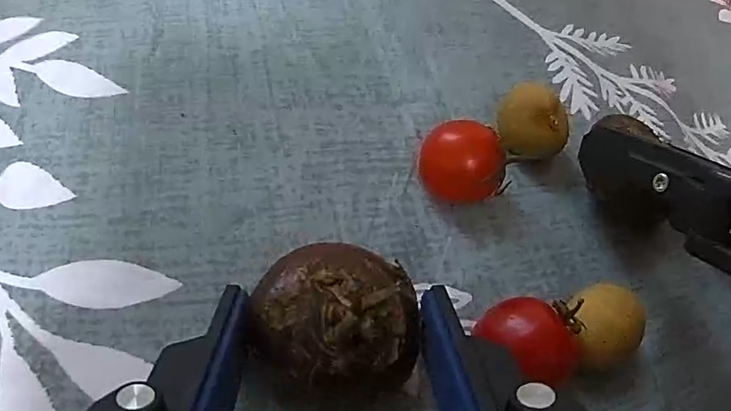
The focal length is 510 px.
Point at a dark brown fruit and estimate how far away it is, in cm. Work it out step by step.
Location: (334, 312)
Edge pixels: (254, 317), (418, 317)
Size in pixels = 418 - 254 = 164 px
True size ≈ 3.7 cm
Depth = focal length · true size / size in pixels = 510 · 3.7 / 164 = 11.5 cm
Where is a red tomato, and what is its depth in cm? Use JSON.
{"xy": [528, 327], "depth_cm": 11.4}
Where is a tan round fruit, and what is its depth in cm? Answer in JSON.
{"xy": [528, 121], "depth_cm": 16.7}
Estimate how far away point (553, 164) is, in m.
0.181
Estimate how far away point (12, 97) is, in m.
0.163
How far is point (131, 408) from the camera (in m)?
0.072
